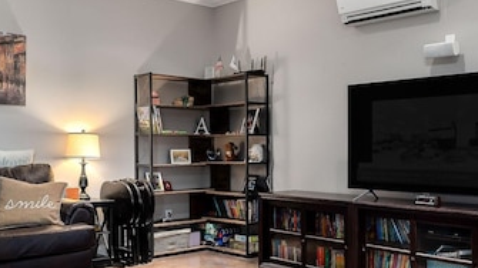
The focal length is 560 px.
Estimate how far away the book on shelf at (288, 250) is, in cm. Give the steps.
Opposite edges: (271, 250), (301, 250)
Real size ≈ 26.2 cm
Apparent size = 301 - 271 = 30 px
Distance from the camera = focal length · real size / apparent size = 560 · 26.2 / 30 = 489.1 cm
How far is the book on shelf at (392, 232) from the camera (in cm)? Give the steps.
Opposite edges: (375, 232), (410, 232)
Real size ≈ 26.2 cm
Apparent size = 410 - 375 = 35 px
Distance from the camera = focal length · real size / apparent size = 560 · 26.2 / 35 = 419.2 cm
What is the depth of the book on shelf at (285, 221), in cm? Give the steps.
Opposite edges: (273, 220), (301, 220)
Real size ≈ 24.3 cm
Apparent size = 301 - 273 = 28 px
Distance from the camera = focal length · real size / apparent size = 560 · 24.3 / 28 = 486.0 cm
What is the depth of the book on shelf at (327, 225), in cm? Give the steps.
Opposite edges: (314, 225), (344, 225)
Real size ≈ 24.1 cm
Apparent size = 344 - 314 = 30 px
Distance from the camera = focal length · real size / apparent size = 560 · 24.1 / 30 = 449.9 cm
